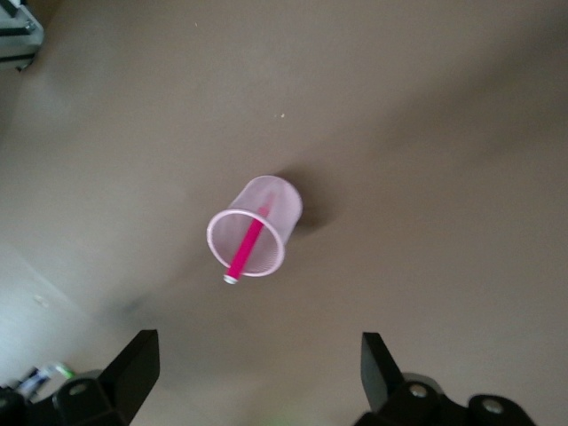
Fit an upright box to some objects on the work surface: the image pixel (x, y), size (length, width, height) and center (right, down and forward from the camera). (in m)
- pink mesh cup: [249, 237], [0.091, 0.090, 0.105], [-0.031, 0.012, 0.418] m

